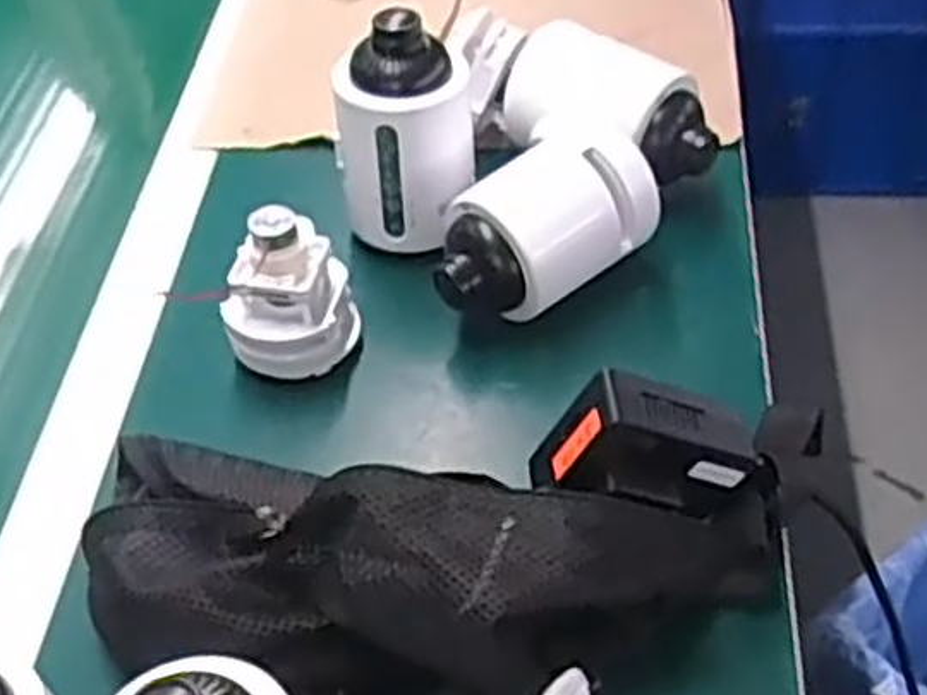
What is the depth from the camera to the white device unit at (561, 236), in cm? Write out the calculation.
Edge pixels: (441, 295), (644, 156)
Real size across the view ≈ 13.4 cm
Size in the image = √((644 - 441)² + (295 - 156)²) = 246 px
Focal length ≈ 1130 px
Depth = focal length × real size / size in the image = 1130 × 13.4 / 246 = 61.6 cm
